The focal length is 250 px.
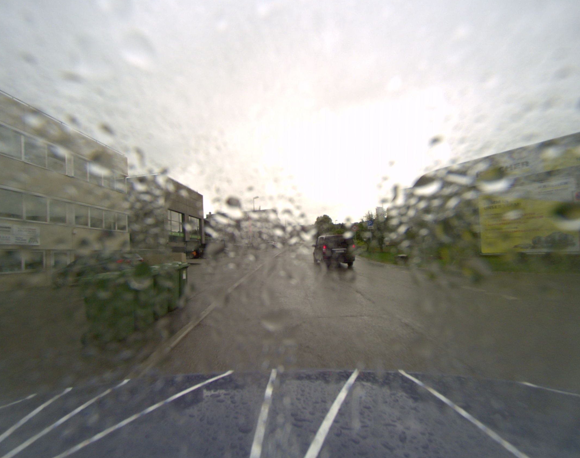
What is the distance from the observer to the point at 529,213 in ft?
44.7

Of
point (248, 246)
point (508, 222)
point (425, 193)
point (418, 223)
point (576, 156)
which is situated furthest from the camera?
point (248, 246)

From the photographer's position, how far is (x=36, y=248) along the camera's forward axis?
12831 mm

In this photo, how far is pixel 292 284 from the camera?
930cm

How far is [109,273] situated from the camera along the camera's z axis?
10.0m

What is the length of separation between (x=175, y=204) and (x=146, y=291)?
25.9 metres

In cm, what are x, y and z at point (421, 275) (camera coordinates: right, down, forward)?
(569, 205, 1098)

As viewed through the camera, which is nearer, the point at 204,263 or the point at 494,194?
the point at 494,194

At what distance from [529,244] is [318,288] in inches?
494

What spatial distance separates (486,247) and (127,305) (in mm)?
17600

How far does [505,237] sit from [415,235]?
15711 mm

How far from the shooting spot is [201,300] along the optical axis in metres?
6.93

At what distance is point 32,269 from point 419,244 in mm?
33884

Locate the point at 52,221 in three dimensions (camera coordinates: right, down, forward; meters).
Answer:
(-15.32, -0.50, 14.99)

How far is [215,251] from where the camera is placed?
25.2 meters

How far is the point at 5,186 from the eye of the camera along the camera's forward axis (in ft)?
38.6

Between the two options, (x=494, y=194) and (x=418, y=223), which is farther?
(x=418, y=223)

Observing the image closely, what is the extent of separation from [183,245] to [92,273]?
63.1 feet

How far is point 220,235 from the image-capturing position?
4508 centimetres

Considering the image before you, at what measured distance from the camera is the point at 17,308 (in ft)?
21.8

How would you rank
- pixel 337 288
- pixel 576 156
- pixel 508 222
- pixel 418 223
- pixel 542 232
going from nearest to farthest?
pixel 337 288, pixel 542 232, pixel 508 222, pixel 576 156, pixel 418 223

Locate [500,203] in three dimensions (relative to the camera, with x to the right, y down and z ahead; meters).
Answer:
(11.46, -1.31, 14.41)
